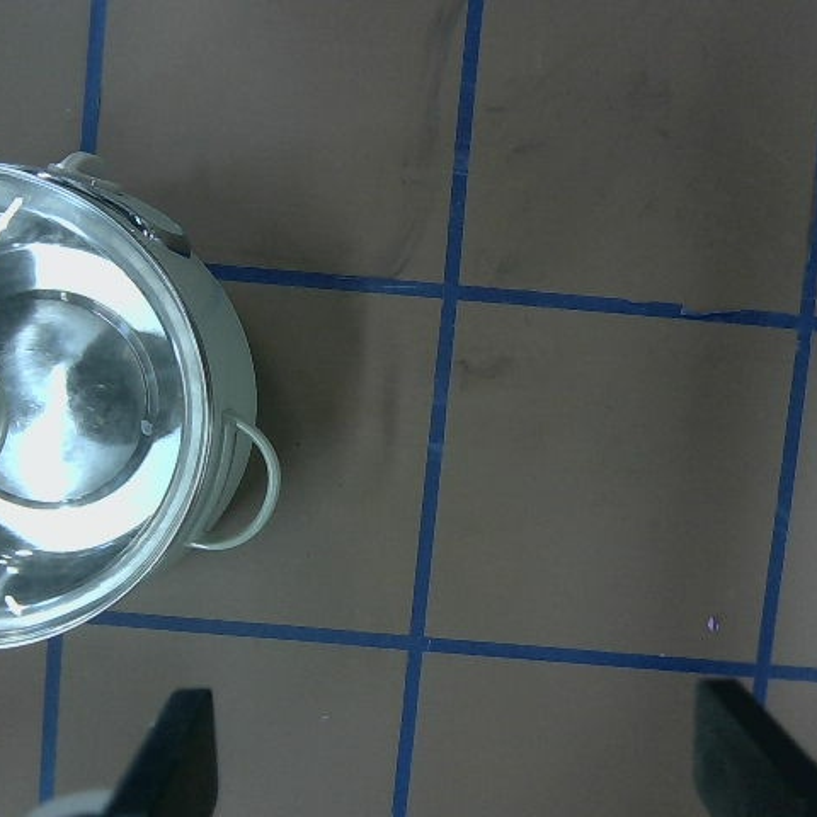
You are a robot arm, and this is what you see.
- Is the lid at (24, 392) on the left or right of the gripper as seen in the photo?
- left
- How much farther forward along the gripper's pointing direction is the lid at (24, 392) than the fingertips, in cm?
- 28.3 cm
